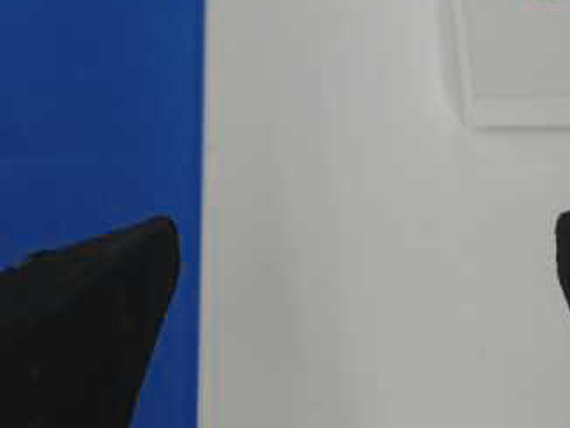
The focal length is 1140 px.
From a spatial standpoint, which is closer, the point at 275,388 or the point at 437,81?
the point at 275,388

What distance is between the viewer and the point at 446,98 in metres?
0.365

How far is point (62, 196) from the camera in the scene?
0.355m

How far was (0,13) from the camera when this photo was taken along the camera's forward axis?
393 millimetres

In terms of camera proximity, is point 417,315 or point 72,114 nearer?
point 417,315

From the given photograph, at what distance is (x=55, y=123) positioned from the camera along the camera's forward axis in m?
0.370

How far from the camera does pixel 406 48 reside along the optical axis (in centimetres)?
37.7

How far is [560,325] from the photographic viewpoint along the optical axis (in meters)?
0.320

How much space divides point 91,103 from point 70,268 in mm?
259

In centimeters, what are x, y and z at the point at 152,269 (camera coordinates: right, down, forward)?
(-1.6, 0.7, 14.2)

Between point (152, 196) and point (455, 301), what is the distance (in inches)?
3.88

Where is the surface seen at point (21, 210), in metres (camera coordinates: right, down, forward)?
(-0.079, -0.001, 0.353)

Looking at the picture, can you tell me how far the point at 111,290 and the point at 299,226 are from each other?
8.57 inches

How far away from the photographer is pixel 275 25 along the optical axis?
1.255 feet

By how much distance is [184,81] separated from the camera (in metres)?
0.377

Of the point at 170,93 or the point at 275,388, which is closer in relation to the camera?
the point at 275,388

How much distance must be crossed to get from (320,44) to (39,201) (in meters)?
0.104

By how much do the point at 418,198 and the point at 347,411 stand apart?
73mm

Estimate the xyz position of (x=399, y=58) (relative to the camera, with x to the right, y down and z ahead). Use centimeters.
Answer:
(3.8, -5.2, 37.5)

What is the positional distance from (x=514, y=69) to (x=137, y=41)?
127mm

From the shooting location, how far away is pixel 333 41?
37.9cm
